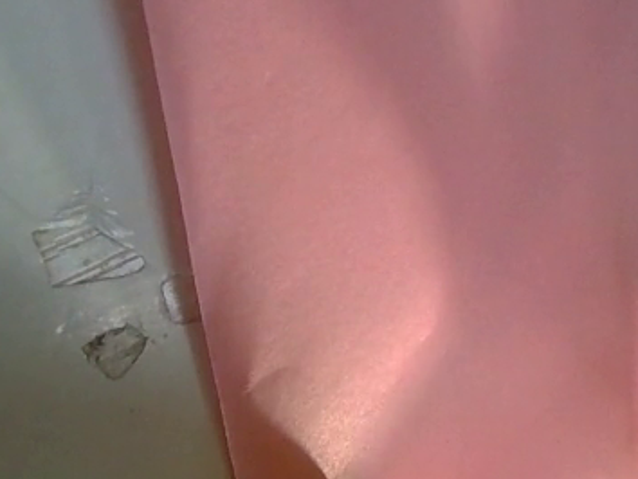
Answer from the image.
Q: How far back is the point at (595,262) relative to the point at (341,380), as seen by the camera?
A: 37mm
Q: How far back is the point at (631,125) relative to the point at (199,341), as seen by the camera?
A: 53mm
